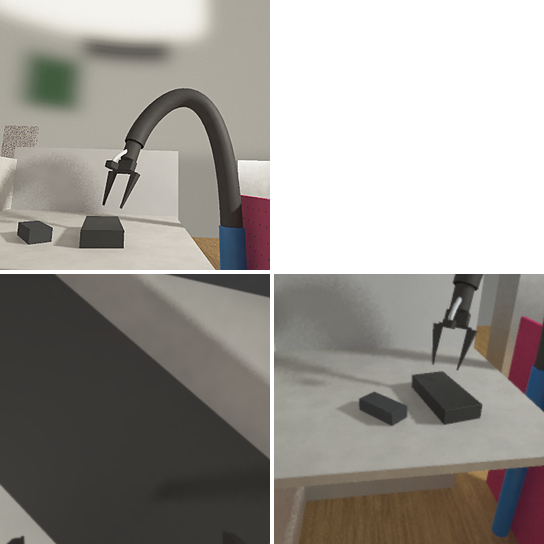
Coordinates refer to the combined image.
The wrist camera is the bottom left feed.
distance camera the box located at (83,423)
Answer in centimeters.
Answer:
That's 16.5 cm.
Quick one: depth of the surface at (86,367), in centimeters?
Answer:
Its depth is about 17.4 cm.
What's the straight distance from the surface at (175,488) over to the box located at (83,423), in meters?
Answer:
Roughly 0.062 m.
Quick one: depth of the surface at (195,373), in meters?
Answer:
About 0.228 m from the camera.
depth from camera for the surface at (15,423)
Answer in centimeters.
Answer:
Roughly 16.2 cm.
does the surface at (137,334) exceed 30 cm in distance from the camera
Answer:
no
